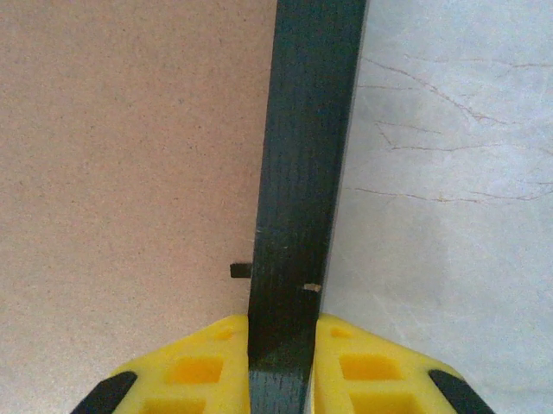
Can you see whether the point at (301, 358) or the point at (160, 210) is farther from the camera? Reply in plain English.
The point at (160, 210), it's more distant.
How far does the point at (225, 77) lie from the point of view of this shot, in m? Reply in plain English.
The depth is 0.101 m.
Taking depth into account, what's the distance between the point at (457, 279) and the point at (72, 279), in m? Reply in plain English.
Somewhere around 0.138 m.
